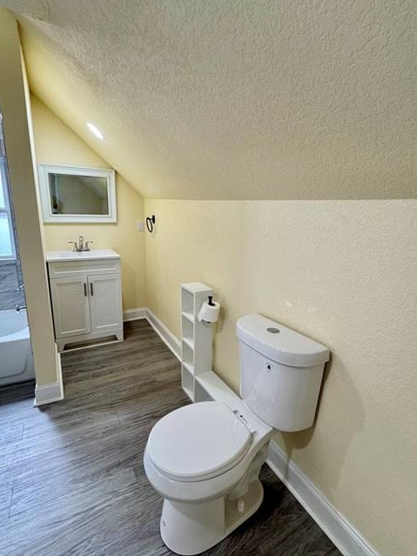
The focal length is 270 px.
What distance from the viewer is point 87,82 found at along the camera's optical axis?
1.44 m

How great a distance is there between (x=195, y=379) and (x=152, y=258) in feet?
5.08

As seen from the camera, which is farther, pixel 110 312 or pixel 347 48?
pixel 110 312

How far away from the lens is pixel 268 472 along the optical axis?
149cm

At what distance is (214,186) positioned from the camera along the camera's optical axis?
153 cm

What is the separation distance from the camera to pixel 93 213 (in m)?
2.79

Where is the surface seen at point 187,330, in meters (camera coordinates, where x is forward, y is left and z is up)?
(2.00, 0.16, -0.39)

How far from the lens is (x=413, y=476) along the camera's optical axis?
901 mm

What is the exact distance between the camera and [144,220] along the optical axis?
10.1ft

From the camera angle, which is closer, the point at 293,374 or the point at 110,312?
the point at 293,374

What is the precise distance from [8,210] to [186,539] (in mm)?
2919

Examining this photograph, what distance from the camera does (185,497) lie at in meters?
0.97

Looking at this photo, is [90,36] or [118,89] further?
[118,89]

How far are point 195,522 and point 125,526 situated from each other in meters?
0.34

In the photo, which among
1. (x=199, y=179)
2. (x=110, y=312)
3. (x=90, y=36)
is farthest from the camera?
(x=110, y=312)

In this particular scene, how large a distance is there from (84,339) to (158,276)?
0.96 meters

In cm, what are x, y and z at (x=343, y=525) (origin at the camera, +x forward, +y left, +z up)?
(115, -56, -102)

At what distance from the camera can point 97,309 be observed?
2.60m

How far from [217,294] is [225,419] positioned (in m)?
0.79

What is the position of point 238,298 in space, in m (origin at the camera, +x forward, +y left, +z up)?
(1.62, -0.18, -0.12)

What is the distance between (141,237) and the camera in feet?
10.2

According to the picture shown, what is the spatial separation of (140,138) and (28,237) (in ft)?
3.01

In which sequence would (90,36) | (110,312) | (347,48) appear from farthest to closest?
1. (110,312)
2. (90,36)
3. (347,48)
